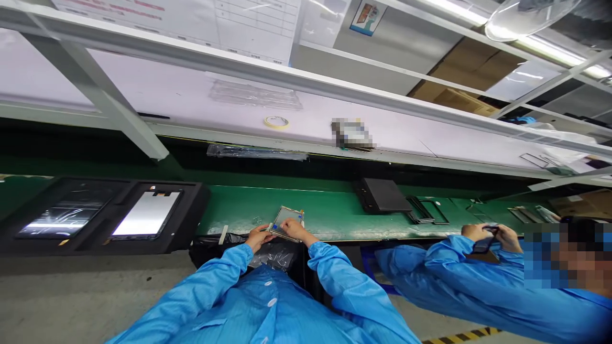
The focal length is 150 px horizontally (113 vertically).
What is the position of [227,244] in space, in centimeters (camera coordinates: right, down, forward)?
(-30.8, 43.0, 63.4)

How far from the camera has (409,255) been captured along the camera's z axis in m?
0.952

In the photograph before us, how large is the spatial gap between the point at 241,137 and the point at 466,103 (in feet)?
7.307

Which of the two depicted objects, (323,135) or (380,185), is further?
(380,185)

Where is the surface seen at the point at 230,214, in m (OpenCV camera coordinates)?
(-0.337, 0.295, 0.732)

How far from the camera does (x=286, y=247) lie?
0.957m

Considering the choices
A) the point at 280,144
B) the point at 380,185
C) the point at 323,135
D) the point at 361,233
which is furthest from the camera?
the point at 380,185

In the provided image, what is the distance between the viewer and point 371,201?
2.943ft

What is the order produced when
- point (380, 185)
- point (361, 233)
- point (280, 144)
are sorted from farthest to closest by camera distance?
1. point (380, 185)
2. point (361, 233)
3. point (280, 144)

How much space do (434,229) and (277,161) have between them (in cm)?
116.7

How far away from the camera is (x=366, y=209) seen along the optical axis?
2.959 ft

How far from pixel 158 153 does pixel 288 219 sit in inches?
21.24

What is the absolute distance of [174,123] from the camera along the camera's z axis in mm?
428

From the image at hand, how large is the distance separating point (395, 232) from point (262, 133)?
0.998 m

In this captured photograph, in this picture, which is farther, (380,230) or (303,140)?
(380,230)

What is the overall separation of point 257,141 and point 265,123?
108mm

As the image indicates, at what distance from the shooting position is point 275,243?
96.7 cm

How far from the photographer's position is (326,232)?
746mm

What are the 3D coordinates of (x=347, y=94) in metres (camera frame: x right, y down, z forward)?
(0.084, -0.174, 0.261)

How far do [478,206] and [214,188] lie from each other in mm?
2119

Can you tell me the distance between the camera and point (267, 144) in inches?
18.94

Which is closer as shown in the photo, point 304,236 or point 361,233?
point 304,236

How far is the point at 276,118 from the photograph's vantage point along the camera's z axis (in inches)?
22.04
